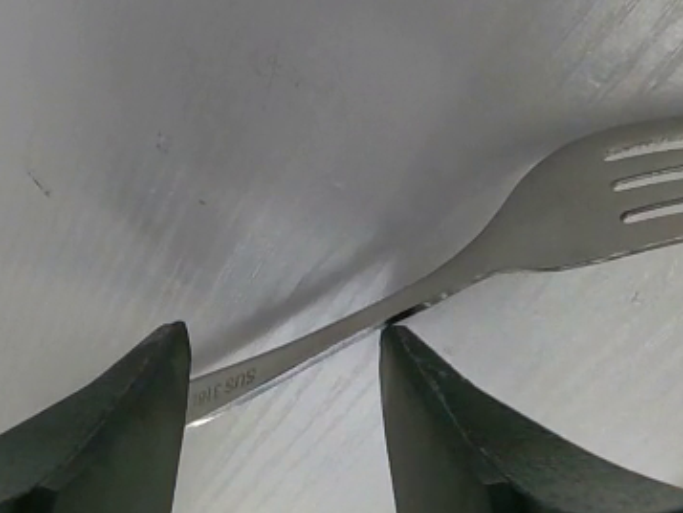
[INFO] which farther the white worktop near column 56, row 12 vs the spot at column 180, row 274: the spot at column 180, row 274
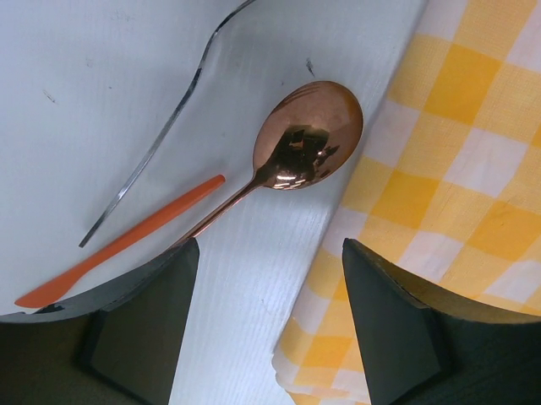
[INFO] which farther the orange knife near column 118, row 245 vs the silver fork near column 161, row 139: the orange knife
